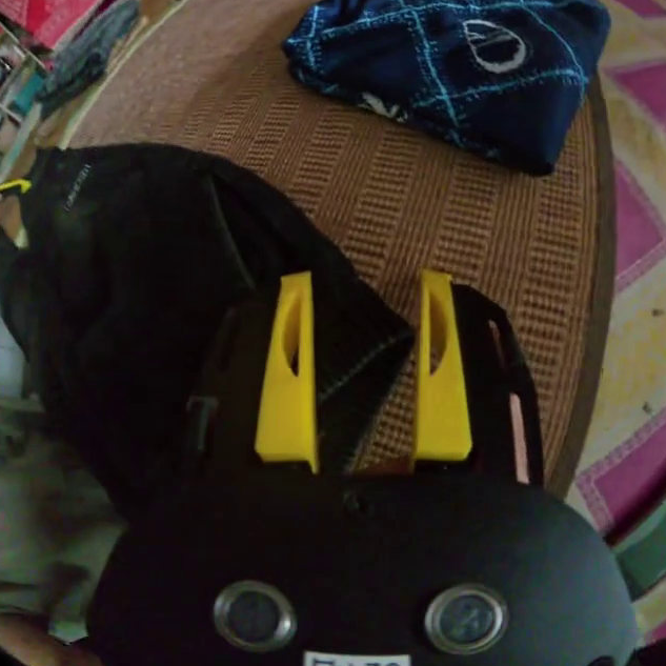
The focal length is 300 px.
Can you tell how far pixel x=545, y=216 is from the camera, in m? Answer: It's 0.161m away.
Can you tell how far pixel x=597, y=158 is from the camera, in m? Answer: It's 0.146m away.
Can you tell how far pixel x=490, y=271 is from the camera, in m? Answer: It's 0.173m away.
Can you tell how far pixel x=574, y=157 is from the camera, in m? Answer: It's 0.153m away.
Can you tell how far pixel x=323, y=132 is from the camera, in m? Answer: It's 0.227m away.
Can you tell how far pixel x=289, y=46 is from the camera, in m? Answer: It's 0.194m away.
